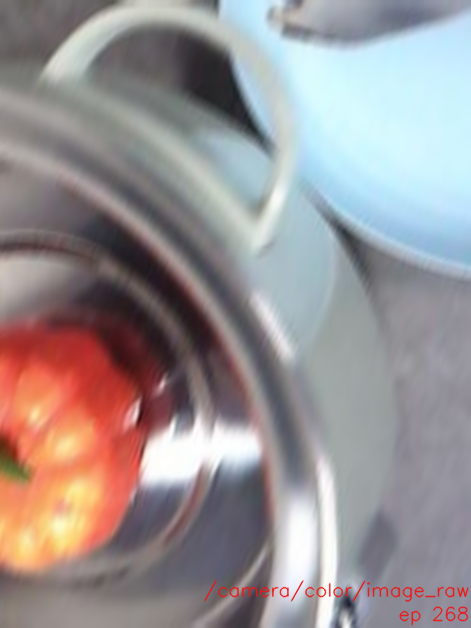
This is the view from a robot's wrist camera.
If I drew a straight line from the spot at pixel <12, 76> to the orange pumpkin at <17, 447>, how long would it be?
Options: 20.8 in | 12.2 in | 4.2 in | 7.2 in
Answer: 4.2 in
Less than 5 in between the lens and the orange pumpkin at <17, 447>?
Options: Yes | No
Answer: No
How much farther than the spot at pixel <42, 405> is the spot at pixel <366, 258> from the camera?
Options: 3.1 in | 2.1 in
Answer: 3.1 in
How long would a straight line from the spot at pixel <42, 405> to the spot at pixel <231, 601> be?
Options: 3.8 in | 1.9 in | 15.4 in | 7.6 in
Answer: 3.8 in
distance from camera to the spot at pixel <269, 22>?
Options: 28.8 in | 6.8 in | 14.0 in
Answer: 14.0 in
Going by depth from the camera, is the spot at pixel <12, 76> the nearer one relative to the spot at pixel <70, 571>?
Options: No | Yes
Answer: Yes
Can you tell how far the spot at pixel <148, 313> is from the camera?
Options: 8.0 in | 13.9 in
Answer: 13.9 in
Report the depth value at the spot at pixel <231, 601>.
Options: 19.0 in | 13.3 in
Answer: 13.3 in
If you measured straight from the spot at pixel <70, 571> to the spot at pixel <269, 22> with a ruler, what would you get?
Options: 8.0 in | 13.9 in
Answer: 8.0 in
